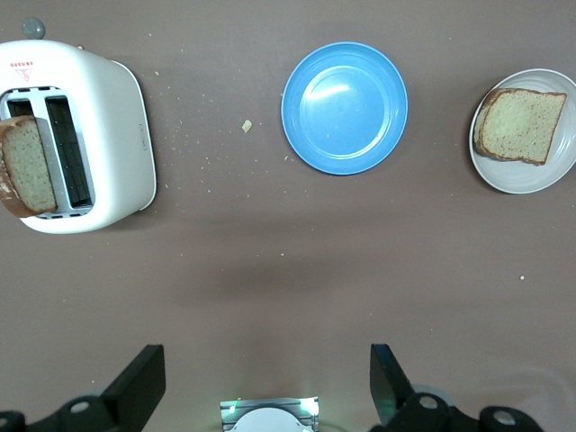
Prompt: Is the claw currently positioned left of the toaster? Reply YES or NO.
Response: NO

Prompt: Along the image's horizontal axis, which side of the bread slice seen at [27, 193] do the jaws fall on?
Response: right

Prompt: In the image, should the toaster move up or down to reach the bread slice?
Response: down

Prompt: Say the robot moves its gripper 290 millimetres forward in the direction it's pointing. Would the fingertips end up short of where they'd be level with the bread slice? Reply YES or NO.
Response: NO

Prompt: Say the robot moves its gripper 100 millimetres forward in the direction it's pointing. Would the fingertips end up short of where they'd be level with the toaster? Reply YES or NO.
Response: YES

